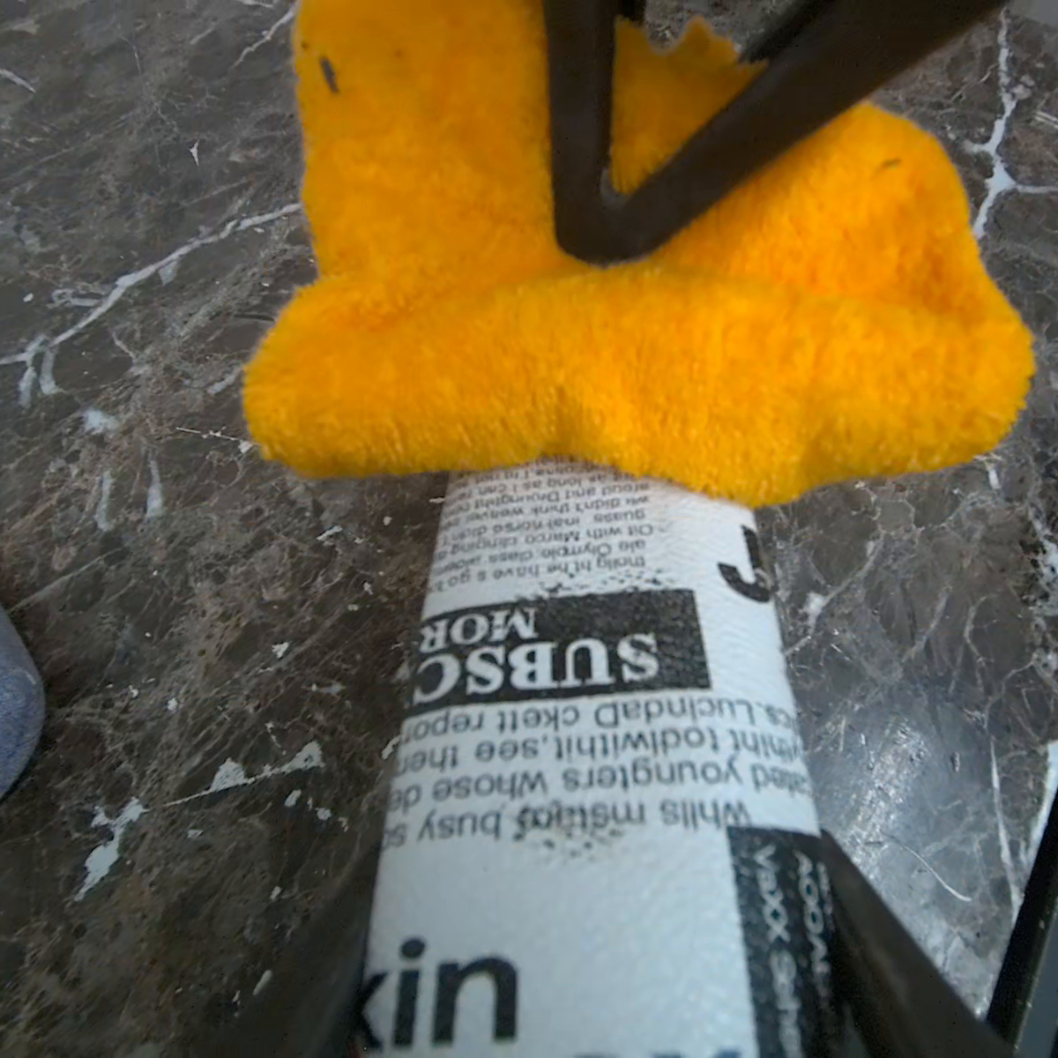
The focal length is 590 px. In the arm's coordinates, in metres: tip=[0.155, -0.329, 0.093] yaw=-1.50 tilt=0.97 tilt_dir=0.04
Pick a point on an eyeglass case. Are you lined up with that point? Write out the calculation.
Eyeglass case: pixel (585, 732)
Going straight down, the gripper lands at: (602, 862)
Offset right in the picture ~ -0.003 m
Offset up in the picture ~ 0.014 m
Picture right, in the arm's axes = (cos(yaw), sin(yaw)) = (cos(-1.50), sin(-1.50)) = (0.071, -0.997)
Picture up, in the arm's axes = (-sin(yaw), cos(yaw)) = (0.997, 0.071)
Move = offset right * picture right + offset up * picture up = -0.003 * (0.071, -0.997) + 0.014 * (0.997, 0.071) = (0.014, 0.004) m
New position = tip + move = (0.155, -0.329) + (0.014, 0.004) = (0.169, -0.325) m
Distance to move = sqrt(0.014**2 + 0.004**2) = 0.015 m
Lined up (within 0.02 m)? 0.015 < 0.02, so yes
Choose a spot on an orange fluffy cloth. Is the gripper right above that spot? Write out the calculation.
Orange fluffy cloth: pixel (630, 365)
Going straight down, the gripper lands at: (602, 862)
Offset right in the picture ~ 0.004 m
Offset up in the picture ~ 0.067 m
Picture right, in the arm's axes = (cos(yaw), sin(yaw)) = (cos(-1.50), sin(-1.50)) = (0.071, -0.997)
Picture up, in the arm's axes = (-sin(yaw), cos(yaw)) = (0.997, 0.071)
Move = offset right * picture right + offset up * picture up = 0.004 * (0.071, -0.997) + 0.067 * (0.997, 0.071) = (0.067, 0.001) m
New position = tip + move = (0.155, -0.329) + (0.067, 0.001) = (0.222, -0.328) m
Distance to move = sqrt(0.067**2 + 0.001**2) = 0.067 m
Lined up (within 0.02 m)? 0.067 >= 0.02, so no
